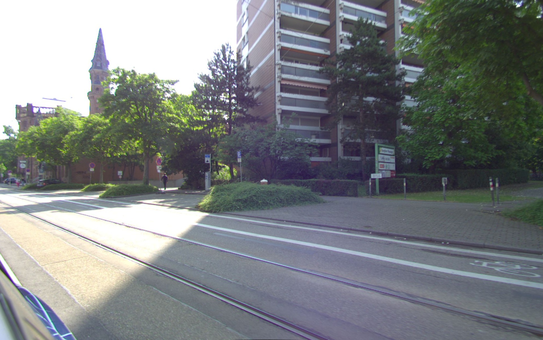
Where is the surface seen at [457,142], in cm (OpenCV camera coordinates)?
(1186, -157, 1759)

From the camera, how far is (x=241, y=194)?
1216 centimetres

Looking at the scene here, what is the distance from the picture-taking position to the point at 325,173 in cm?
2174

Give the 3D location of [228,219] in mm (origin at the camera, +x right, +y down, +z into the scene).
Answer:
(-1313, 1687, 9681)

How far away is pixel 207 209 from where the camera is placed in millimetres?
12402

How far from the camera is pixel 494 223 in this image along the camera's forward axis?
7.84 m

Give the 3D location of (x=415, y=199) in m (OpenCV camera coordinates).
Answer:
(7.33, 1.43, 13.95)

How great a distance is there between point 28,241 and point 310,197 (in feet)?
30.3

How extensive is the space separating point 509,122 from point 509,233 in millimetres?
11618

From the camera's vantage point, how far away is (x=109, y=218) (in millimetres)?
10081

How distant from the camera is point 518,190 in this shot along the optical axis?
16.5 metres

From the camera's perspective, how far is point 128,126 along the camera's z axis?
2029 centimetres

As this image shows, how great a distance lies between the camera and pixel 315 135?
64.3 ft

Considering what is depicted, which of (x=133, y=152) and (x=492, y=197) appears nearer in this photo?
(x=492, y=197)

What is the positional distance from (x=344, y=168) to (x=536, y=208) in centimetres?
1086

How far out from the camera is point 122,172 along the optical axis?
168ft

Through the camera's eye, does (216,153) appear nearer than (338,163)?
No

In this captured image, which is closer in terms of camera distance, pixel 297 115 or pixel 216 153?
pixel 216 153

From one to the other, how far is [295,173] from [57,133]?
3444cm

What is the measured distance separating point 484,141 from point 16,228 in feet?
71.7

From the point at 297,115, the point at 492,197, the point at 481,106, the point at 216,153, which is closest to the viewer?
the point at 492,197

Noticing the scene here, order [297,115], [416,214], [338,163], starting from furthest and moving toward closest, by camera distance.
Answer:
[297,115] > [338,163] > [416,214]

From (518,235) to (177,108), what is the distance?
22256mm
